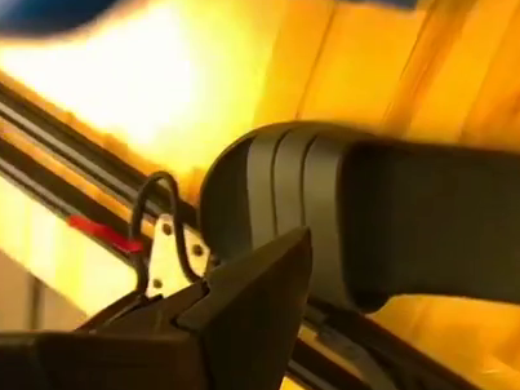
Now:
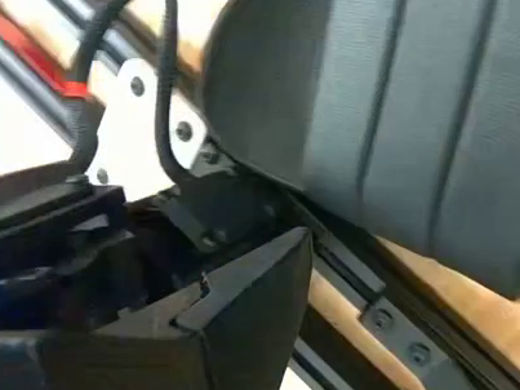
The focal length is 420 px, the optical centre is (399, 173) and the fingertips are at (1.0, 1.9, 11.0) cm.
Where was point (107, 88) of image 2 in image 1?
[151, 233]
